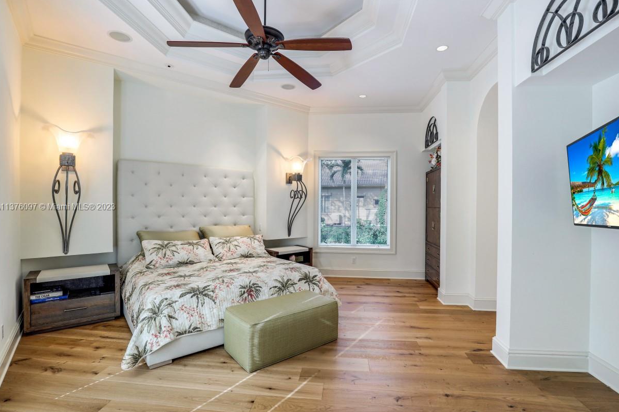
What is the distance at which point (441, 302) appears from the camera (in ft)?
13.0

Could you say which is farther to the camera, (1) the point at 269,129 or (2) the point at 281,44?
(1) the point at 269,129

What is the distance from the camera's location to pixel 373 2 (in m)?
2.79

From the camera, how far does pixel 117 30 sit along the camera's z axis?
113 inches

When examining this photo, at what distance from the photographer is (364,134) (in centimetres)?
522

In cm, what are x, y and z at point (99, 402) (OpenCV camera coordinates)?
(-126, 118, 192)

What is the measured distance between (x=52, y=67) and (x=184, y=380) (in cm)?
312

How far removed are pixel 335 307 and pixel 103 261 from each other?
105 inches

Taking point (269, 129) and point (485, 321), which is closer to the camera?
point (485, 321)

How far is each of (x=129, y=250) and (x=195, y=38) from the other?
2.45 meters

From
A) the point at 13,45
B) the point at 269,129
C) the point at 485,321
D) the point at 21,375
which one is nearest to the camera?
the point at 21,375

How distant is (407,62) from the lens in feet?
11.7

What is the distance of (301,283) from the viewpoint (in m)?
3.25

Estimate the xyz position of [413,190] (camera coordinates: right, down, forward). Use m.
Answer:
(1.65, -0.25, 5.12)

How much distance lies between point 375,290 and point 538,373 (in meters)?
2.29

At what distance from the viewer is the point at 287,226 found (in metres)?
4.97

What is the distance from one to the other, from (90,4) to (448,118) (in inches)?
146

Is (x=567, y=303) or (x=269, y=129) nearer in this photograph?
(x=567, y=303)

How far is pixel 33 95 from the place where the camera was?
298cm

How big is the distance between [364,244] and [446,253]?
1.55 metres

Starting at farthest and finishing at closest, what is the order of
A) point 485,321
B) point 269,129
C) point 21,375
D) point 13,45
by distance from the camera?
point 269,129 → point 485,321 → point 13,45 → point 21,375

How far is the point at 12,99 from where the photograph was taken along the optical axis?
259 centimetres

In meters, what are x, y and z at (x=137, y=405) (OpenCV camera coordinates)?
(-1.02, 1.19, 1.91)
